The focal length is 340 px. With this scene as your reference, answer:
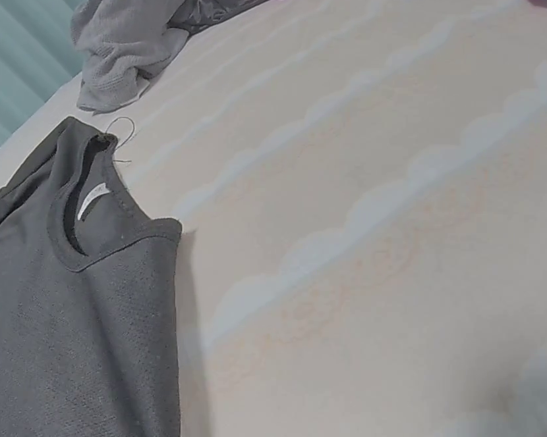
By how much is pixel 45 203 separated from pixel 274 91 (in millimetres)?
207

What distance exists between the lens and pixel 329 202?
0.14m

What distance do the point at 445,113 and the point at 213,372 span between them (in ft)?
0.46

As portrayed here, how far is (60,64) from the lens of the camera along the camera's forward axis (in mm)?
1297

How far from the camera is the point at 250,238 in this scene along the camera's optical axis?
0.14 metres

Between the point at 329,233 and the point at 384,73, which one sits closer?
the point at 329,233

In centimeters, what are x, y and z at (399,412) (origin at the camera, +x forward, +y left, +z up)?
(7.6, -3.3, -4.4)

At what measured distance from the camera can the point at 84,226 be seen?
0.19 metres

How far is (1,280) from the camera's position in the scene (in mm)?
201

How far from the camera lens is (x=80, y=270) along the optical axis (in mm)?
149

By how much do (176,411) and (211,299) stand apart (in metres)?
0.05

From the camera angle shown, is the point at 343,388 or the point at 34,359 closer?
the point at 343,388

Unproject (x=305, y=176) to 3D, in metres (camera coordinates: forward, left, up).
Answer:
(0.154, -0.014, 0.018)

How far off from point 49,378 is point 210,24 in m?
0.49

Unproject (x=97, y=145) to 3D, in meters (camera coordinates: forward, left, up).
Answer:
(0.278, 0.147, 0.071)

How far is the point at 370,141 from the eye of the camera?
15.4 centimetres

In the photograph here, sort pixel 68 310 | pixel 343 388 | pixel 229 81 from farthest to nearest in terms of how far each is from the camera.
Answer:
pixel 229 81
pixel 68 310
pixel 343 388

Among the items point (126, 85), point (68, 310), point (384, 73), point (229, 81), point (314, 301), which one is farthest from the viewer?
point (126, 85)

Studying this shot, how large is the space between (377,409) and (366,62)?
0.19 m

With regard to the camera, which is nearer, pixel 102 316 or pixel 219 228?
pixel 102 316

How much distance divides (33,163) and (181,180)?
26.6cm

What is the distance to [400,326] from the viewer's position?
93mm

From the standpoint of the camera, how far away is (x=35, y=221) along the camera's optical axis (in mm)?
241
